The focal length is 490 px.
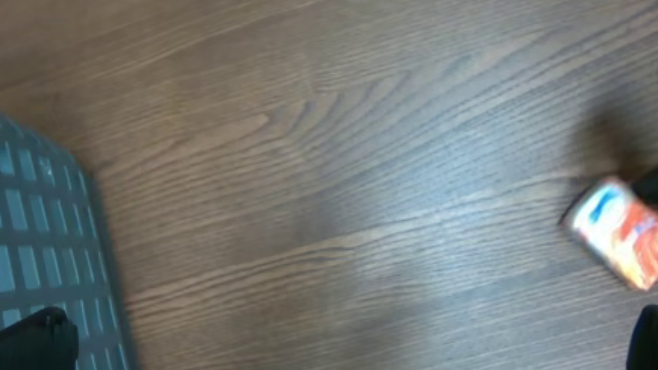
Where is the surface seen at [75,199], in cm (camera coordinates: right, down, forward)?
(-19.9, 1.1, 38.8)

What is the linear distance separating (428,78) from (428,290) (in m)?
0.181

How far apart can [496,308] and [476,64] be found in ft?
0.677

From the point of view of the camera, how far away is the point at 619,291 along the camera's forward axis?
15.34 inches

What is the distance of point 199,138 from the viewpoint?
44.4 cm

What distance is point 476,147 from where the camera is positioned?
0.415 metres

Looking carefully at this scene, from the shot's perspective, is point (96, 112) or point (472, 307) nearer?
point (472, 307)

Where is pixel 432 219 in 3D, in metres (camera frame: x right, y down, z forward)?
(0.087, 0.028, 0.412)

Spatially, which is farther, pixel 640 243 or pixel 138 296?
pixel 138 296

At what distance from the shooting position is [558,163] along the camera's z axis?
40.6 centimetres

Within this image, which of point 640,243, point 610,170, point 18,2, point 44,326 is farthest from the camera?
point 18,2

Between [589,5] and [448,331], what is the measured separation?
30.6 centimetres

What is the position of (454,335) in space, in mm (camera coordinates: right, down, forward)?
(101, 121, 400)

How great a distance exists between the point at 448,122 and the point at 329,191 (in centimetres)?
11.8

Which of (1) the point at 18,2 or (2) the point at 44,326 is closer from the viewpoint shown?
(2) the point at 44,326

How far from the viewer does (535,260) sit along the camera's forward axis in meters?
0.399

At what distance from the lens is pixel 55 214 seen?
1.140ft

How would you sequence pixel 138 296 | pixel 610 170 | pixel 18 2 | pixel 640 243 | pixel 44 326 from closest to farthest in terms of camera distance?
pixel 44 326 → pixel 640 243 → pixel 610 170 → pixel 138 296 → pixel 18 2

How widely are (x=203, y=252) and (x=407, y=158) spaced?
7.59 inches

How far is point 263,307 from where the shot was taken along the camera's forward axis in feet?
1.376

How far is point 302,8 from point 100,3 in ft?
0.653

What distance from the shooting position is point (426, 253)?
16.12 inches

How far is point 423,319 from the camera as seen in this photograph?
0.404 meters
